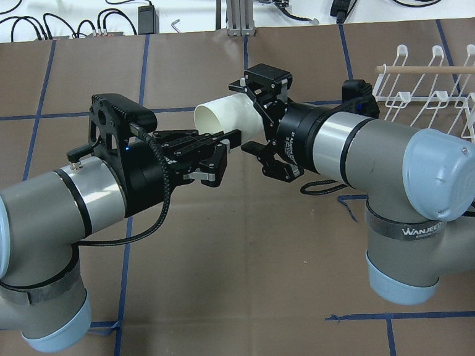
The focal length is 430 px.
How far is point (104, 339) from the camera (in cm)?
78.8
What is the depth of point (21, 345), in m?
0.79
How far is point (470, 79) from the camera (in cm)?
98.2
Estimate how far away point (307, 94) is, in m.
0.99
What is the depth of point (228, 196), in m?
0.89
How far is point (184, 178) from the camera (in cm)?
48.7
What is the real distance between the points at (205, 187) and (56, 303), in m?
0.50
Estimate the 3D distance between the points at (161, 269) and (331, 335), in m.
0.34
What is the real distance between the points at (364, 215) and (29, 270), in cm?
63.9
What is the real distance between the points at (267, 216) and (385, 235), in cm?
44.5
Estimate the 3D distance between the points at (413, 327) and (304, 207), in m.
0.30
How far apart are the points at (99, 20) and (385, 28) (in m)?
0.76
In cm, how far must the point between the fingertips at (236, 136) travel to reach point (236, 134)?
1.1
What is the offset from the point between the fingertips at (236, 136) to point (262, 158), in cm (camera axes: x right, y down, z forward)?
3.5, 2.5, 2.6
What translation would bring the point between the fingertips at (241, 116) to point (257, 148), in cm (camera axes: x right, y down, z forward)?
2.3, 4.5, 0.4
